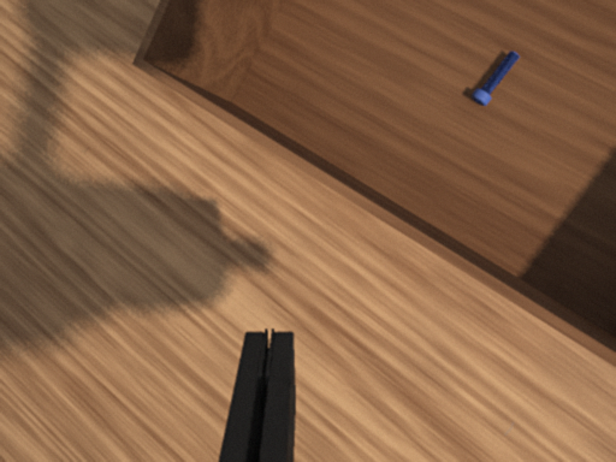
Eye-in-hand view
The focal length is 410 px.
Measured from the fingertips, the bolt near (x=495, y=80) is 118 mm away.
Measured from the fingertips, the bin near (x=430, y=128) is 103 mm away.
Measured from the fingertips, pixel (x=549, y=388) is 112 mm away.
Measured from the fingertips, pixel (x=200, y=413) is 114 mm away.
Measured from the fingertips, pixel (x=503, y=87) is 121 mm away.
